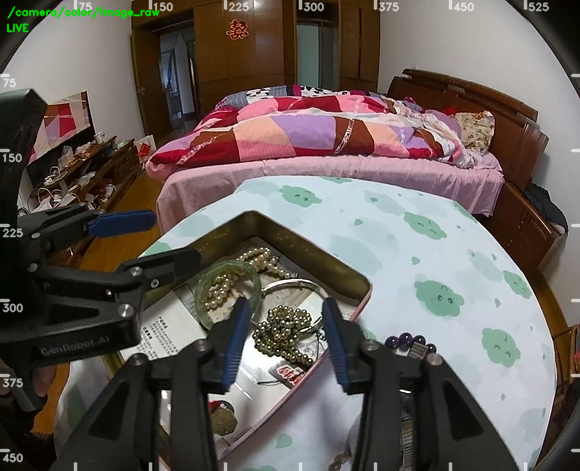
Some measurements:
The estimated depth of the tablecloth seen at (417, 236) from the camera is 10.2 inches.
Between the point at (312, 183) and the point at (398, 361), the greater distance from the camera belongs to the point at (312, 183).
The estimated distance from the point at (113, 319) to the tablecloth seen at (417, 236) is 12.5 inches.
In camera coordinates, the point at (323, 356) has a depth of 4.9 inches.
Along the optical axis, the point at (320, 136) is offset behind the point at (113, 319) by 28.2 inches.
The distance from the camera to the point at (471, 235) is 9.9 inches.
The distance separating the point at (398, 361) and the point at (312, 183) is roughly 12.4 inches.
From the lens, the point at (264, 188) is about 13.3 inches away.
